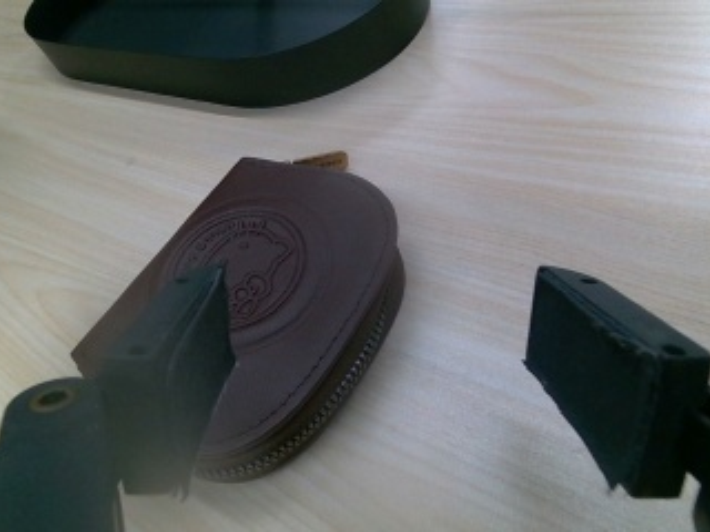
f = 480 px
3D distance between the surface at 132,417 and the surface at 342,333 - 7.6 cm
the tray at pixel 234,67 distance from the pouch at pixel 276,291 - 14.0 cm
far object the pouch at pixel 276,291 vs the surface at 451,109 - the surface at 451,109
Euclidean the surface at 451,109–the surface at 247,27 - 15.9 cm
